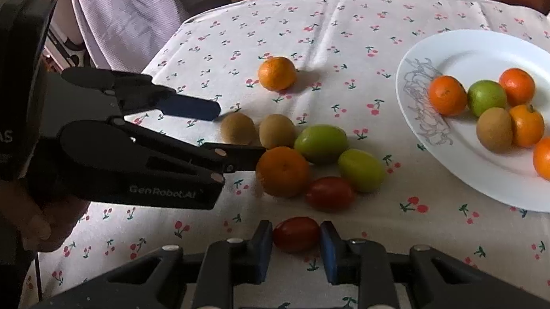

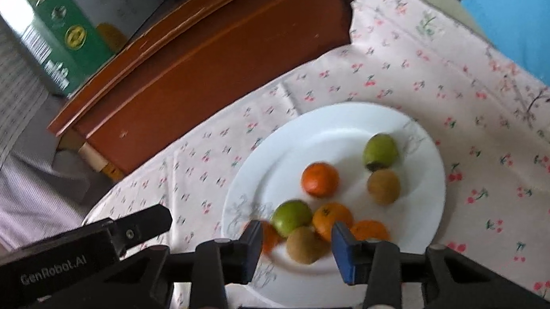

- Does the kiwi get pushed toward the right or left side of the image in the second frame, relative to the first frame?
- Left.
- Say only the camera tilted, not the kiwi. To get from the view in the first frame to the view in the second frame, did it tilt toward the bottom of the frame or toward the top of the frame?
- Toward the top of the frame.
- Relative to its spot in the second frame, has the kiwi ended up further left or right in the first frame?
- Right.
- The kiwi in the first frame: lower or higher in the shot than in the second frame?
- Higher.
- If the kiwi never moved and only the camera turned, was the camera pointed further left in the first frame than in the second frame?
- Yes.
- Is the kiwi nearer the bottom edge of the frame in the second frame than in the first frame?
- Yes.
